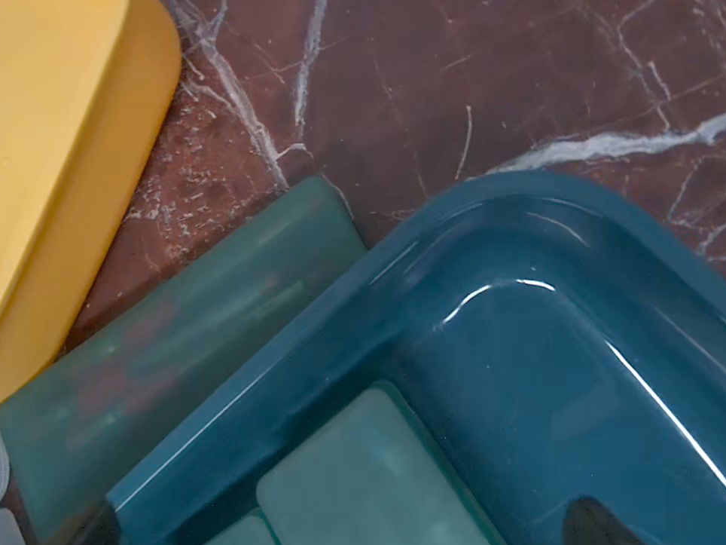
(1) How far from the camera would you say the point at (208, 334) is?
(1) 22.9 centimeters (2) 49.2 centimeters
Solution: (1)
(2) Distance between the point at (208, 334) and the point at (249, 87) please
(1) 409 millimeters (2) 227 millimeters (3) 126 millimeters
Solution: (3)
